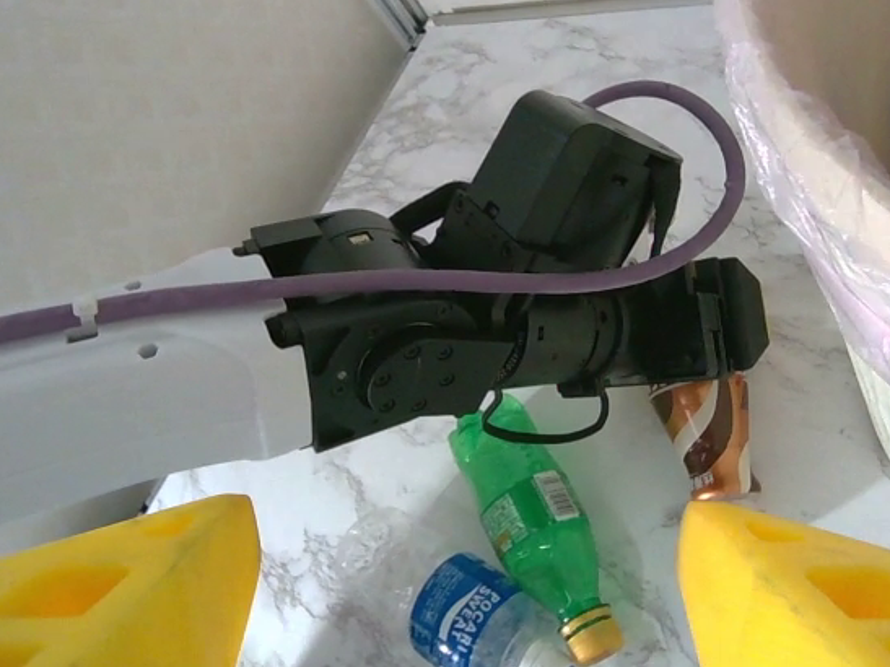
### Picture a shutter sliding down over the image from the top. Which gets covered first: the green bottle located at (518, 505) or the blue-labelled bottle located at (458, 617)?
The green bottle.

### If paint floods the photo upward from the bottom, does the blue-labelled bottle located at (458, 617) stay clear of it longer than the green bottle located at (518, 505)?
No.

